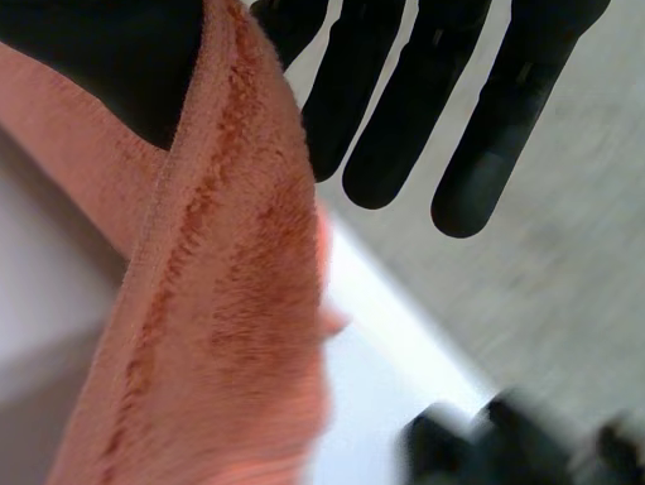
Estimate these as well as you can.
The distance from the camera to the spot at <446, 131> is 547 mm.
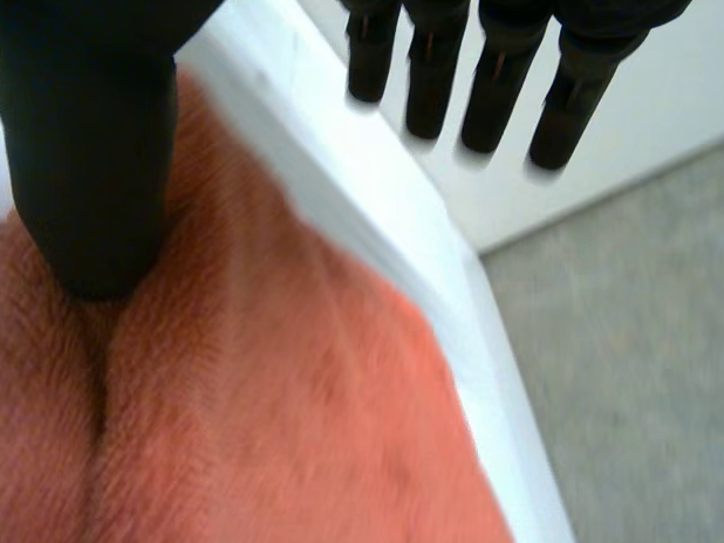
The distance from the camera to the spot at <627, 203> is 775 mm.
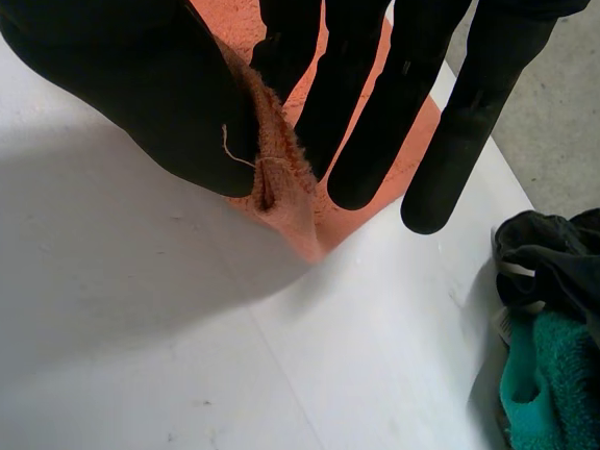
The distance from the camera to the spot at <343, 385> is 171 mm.
